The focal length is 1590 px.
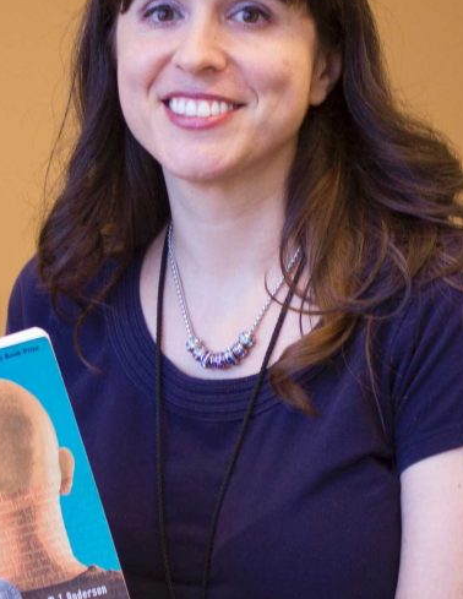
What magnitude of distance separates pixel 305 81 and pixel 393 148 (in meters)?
0.12

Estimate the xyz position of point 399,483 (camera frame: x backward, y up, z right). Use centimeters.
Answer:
(-149, -17, 16)

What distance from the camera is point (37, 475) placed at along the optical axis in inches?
51.9

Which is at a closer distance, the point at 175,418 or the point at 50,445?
the point at 50,445

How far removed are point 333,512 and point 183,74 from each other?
46cm

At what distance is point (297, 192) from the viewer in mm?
1658

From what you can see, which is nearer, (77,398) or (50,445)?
(50,445)

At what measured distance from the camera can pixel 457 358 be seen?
147cm

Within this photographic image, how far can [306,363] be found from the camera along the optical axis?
5.06ft

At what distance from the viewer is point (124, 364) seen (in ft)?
5.52

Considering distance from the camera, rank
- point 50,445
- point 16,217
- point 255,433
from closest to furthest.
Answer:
point 50,445, point 255,433, point 16,217

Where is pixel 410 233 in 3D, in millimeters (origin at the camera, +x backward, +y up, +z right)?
(-1592, 66, 178)

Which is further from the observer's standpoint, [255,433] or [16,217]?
[16,217]

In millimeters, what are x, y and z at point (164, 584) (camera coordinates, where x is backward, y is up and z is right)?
(-1569, -283, -66)

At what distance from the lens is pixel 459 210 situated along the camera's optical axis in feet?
5.20

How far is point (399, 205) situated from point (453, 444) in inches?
11.3

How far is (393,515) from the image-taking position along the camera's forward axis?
4.85 feet

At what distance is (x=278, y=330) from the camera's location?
1.61 meters

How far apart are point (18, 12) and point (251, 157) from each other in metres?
3.22

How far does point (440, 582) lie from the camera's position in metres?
1.42

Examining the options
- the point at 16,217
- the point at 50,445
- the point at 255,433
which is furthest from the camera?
the point at 16,217

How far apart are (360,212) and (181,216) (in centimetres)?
19

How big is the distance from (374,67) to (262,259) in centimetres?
23
